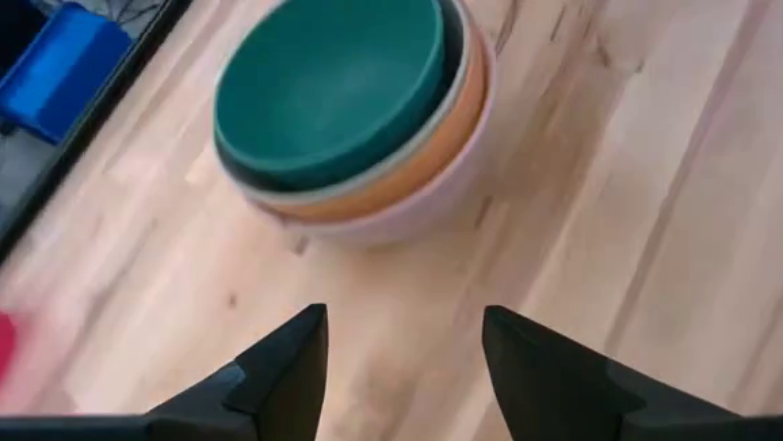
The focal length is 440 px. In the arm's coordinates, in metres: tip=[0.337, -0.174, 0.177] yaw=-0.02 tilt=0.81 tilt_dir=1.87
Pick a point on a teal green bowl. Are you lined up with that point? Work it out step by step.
Teal green bowl: pixel (328, 86)
Spot straight below the gripper: (481, 393)
Gap right in the picture ≈ -0.070 m
Gap up in the picture ≈ 0.188 m
Picture right, in the arm's axes = (cos(yaw), sin(yaw)) = (cos(-0.02), sin(-0.02)) = (1.000, -0.020)
Picture up, in the arm's axes = (-sin(yaw), cos(yaw)) = (0.020, 1.000)
Move = gap right × picture right + gap up × picture up = -0.070 × (1.000, -0.020) + 0.188 × (0.020, 1.000) = (-0.066, 0.189) m
Goal = tip + move = (0.337, -0.174) + (-0.066, 0.189) = (0.271, 0.015) m
Distance to move = √((-0.066)² + 0.189²) = 0.200 m
Lined up (within 0.02 m)? 0.200 ≥ 0.02, so no
